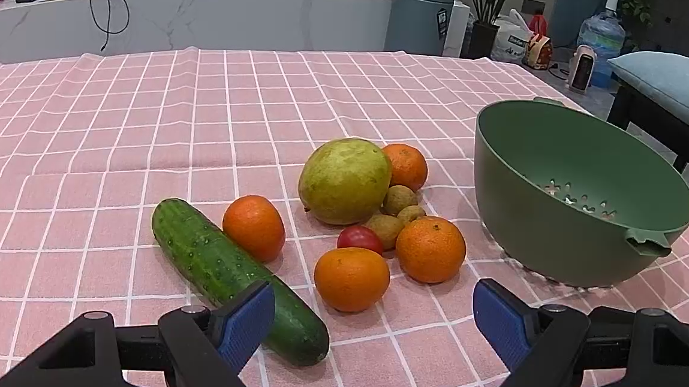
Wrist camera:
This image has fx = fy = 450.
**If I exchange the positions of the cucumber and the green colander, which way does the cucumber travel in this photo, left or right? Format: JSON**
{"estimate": "right"}

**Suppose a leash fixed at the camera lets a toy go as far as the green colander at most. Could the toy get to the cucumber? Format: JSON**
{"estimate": "yes"}

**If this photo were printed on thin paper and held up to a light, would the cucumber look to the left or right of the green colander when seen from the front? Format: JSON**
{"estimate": "left"}

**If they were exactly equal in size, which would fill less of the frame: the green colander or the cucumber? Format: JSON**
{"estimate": "the green colander"}

